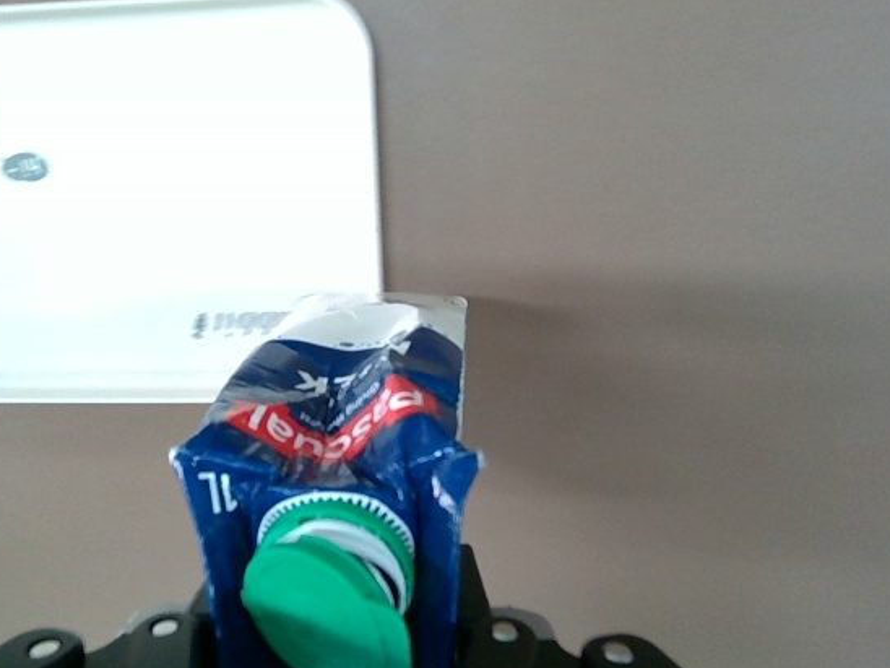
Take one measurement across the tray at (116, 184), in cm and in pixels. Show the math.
Real size ≈ 22.8 cm
Edges: (115, 0), (132, 401)
Apparent size = √((132 − 115)² + (401 − 0)²) = 401 px
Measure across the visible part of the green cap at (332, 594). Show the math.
Real size ≈ 3.0 cm
Edges: (242, 593), (409, 596)
Apparent size = √((409 − 242)² + (596 − 593)²) = 167 px
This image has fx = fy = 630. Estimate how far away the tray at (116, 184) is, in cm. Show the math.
Distance from the camera = focal length × real size / apparent size = 630 × 22.8 / 401 = 35.8 cm
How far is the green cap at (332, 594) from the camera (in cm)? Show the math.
Distance from the camera = focal length × real size / apparent size = 630 × 3.0 / 167 = 11.3 cm
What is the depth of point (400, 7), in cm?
31.7
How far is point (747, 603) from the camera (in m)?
0.407
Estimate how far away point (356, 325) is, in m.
0.187
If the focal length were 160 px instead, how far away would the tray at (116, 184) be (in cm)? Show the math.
Distance from the camera = focal length × real size / apparent size = 160 × 22.8 / 401 = 9.1 cm
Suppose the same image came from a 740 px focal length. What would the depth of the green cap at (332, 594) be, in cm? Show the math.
Distance from the camera = focal length × real size / apparent size = 740 × 3.0 / 167 = 13.3 cm
